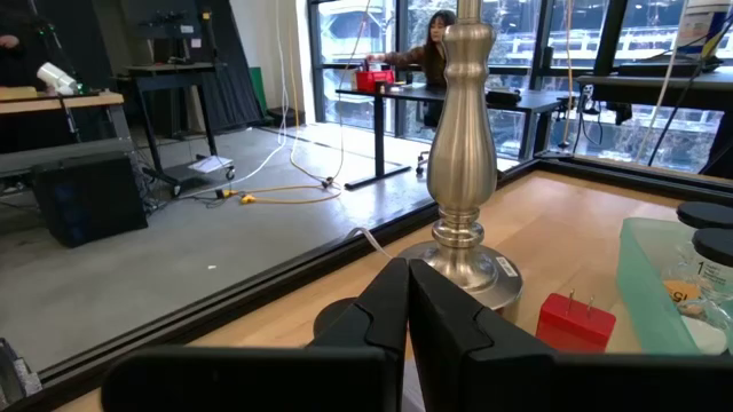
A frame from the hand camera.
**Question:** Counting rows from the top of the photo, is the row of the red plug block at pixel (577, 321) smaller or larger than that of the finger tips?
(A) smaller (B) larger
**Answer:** (B) larger

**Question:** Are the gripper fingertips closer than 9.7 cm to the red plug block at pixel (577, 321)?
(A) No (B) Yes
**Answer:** (A) No

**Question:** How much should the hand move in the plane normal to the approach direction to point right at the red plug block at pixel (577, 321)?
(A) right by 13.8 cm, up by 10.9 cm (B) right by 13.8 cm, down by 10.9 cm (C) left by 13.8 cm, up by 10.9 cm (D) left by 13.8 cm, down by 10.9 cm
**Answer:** (B) right by 13.8 cm, down by 10.9 cm

